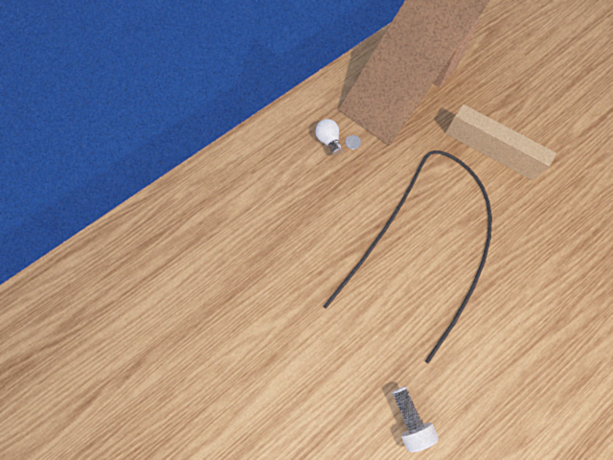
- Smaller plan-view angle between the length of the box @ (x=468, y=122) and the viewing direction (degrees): 57
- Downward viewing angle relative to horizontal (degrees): 71
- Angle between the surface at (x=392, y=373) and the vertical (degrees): 90
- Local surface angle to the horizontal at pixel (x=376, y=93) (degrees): 38
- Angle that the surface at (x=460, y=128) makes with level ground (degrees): 90
